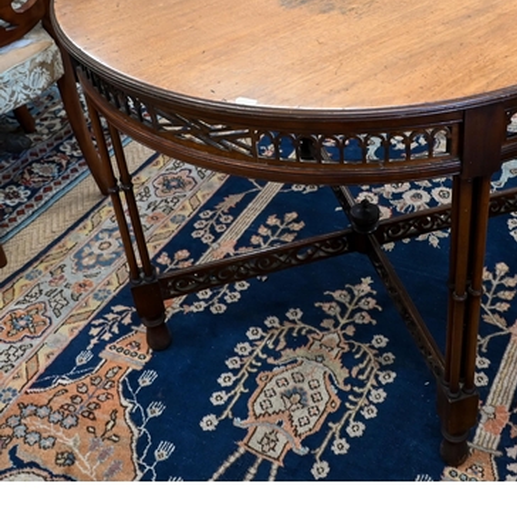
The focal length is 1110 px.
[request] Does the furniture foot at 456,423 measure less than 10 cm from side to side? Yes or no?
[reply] Yes.
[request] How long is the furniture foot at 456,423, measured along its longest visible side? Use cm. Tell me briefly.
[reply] 13 cm.
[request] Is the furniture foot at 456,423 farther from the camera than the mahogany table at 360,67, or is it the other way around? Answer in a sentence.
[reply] I think the furniture foot.
